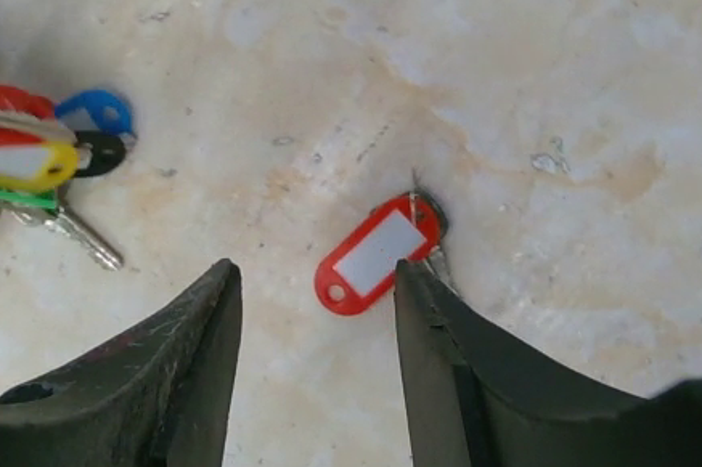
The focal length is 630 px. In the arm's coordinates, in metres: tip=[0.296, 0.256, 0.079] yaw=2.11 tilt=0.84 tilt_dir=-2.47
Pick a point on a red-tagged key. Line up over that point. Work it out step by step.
Red-tagged key: at (407, 227)
Going straight down, the gripper lands at: (352, 237)
Error right in the image ~ 0.019 m
Error up in the image ~ 0.004 m
Image right, in the arm's axes = (cos(yaw), sin(yaw)) = (cos(2.11), sin(2.11)) = (-0.513, 0.858)
Image up, in the arm's axes = (-sin(yaw), cos(yaw)) = (-0.858, -0.513)
Move = error right * image right + error up * image up = 0.019 * (-0.513, 0.858) + 0.004 * (-0.858, -0.513) = (-0.013, 0.014) m
Goal = tip + move = (0.296, 0.256) + (-0.013, 0.014) = (0.283, 0.270) m
Length of the move = sqrt((-0.013)**2 + 0.014**2) = 0.019 m
Lined up to begin with (within 0.02 m)? 0.019 < 0.02, so yes
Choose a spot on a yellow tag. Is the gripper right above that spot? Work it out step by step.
Yellow tag: at (36, 167)
Going straight down, the gripper lands at: (352, 237)
Error right in the image ~ -0.092 m
Error up in the image ~ 0.023 m
Image right, in the arm's axes = (cos(yaw), sin(yaw)) = (cos(2.11), sin(2.11)) = (-0.513, 0.858)
Image up, in the arm's axes = (-sin(yaw), cos(yaw)) = (-0.858, -0.513)
Move = error right * image right + error up * image up = -0.092 * (-0.513, 0.858) + 0.023 * (-0.858, -0.513) = (0.027, -0.091) m
Goal = tip + move = (0.296, 0.256) + (0.027, -0.091) = (0.323, 0.165) m
Length of the move = sqrt(0.027**2 + (-0.091)**2) = 0.095 m
Lined up (within 0.02 m)? 0.095 >= 0.02, so no
